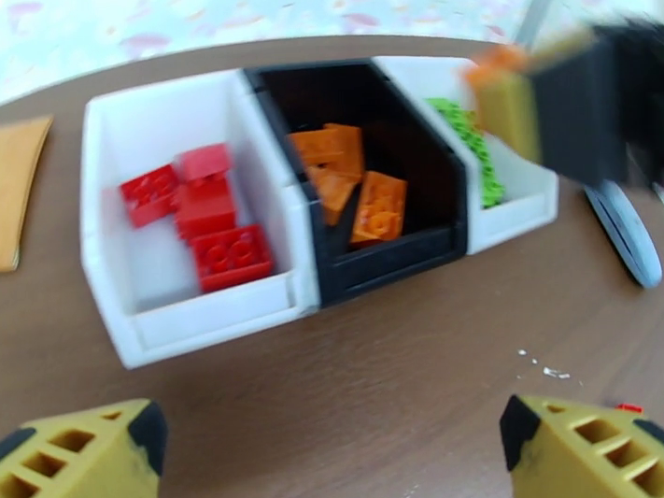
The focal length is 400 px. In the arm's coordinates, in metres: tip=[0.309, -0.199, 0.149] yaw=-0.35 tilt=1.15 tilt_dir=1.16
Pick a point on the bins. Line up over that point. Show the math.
Bins: pixel (213, 320)
Spot straight below the gripper: (296, 470)
Error right in the picture ≈ -0.050 m
Error up in the picture ≈ 0.076 m
Picture right, in the arm's axes = (cos(yaw), sin(yaw)) = (cos(-0.35), sin(-0.35)) = (0.939, -0.343)
Picture up, in the arm's axes = (-sin(yaw), cos(yaw)) = (0.343, 0.939)
Move = error right * picture right + error up * picture up = -0.050 * (0.939, -0.343) + 0.076 * (0.343, 0.939) = (-0.021, 0.089) m
New position = tip + move = (0.309, -0.199) + (-0.021, 0.089) = (0.288, -0.110) m
Length of the move = sqrt((-0.021)^2 + 0.089^2) = 0.091 m
Already lined up (within 0.02 m)? 0.091 >= 0.02, so no
